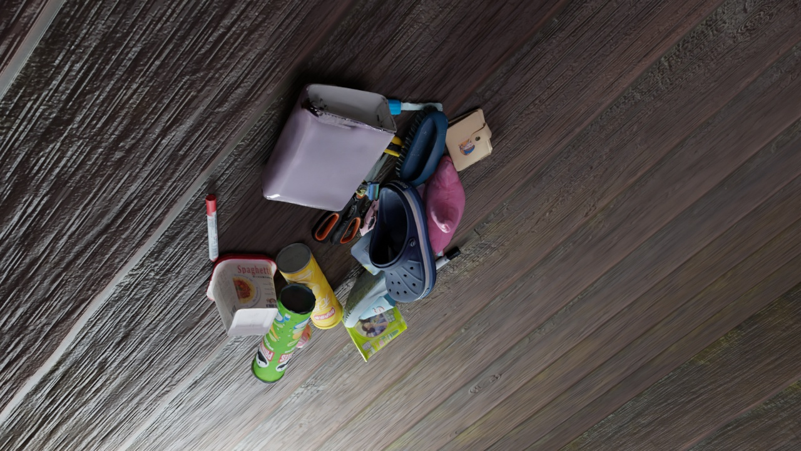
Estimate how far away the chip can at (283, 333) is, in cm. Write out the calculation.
Edge pixels: (304, 284), (266, 382)
True size across the line of sight ≈ 20.3 cm
Apparent size = √((304 − 266)² + (382 − 284)²) = 105 px
Focal length ≈ 570 px
Distance from the camera = focal length × true size ÷ apparent size = 570 × 20.3 ÷ 105 = 110.2 cm
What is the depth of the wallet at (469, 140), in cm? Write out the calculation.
Edge pixels: (460, 117), (479, 160)
True size across the line of sight ≈ 8.7 cm
Apparent size = √((479 − 460)² + (160 − 117)²) = 47 px
Distance from the camera = focal length × true size ÷ apparent size = 570 × 8.7 ÷ 47 = 105.5 cm
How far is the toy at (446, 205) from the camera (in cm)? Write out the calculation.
Edge pixels: (446, 155), (436, 255)
True size across the line of sight ≈ 17.6 cm
Apparent size = √((446 − 436)² + (255 − 155)²) = 100 px
Distance from the camera = focal length × true size ÷ apparent size = 570 × 17.6 ÷ 100 = 100.3 cm
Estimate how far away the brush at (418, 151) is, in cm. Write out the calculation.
Edge pixels: (440, 110), (407, 182)
True size across the line of sight ≈ 13.5 cm
Apparent size = √((440 − 407)² + (182 − 110)²) = 79 px
Distance from the camera = focal length × true size ÷ apparent size = 570 × 13.5 ÷ 79 = 97.4 cm
